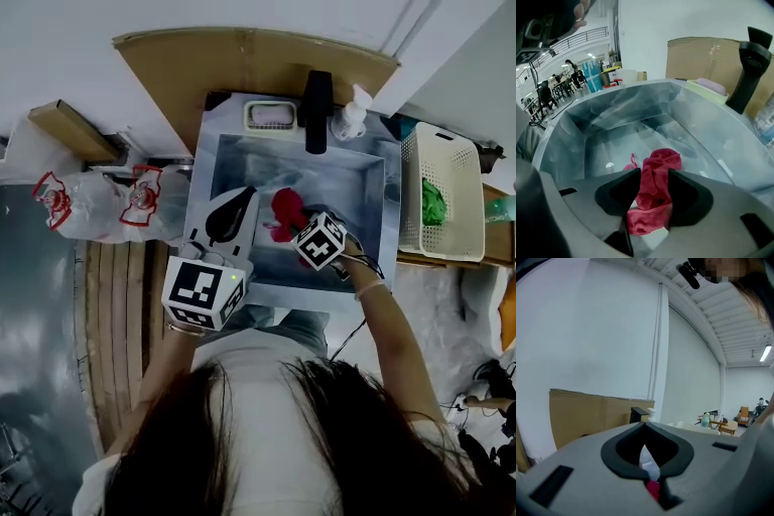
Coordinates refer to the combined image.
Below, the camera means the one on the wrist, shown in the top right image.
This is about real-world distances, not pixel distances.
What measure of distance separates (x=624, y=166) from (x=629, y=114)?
6.41 inches

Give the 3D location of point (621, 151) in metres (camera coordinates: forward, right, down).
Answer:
(0.206, -0.067, 0.061)

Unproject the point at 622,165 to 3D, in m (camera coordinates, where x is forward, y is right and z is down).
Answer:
(0.178, -0.059, 0.091)

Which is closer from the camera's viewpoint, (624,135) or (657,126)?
(624,135)

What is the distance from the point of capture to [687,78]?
0.29 metres

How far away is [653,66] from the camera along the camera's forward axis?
20.84 inches

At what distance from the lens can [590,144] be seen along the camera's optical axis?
222 millimetres

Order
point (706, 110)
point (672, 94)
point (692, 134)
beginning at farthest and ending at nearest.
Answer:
point (672, 94)
point (692, 134)
point (706, 110)

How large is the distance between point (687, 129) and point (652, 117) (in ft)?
0.47

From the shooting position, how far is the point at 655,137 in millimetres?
234

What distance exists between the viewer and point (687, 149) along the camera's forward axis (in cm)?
19.6

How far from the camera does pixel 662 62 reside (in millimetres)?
425

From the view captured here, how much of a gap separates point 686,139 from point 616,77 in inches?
82.95

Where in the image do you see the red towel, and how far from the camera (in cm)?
[663, 160], 16.0 cm

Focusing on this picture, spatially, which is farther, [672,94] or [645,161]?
[672,94]

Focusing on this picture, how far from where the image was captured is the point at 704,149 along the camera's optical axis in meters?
0.19

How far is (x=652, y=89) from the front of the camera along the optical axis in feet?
0.75

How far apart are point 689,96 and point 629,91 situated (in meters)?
0.17
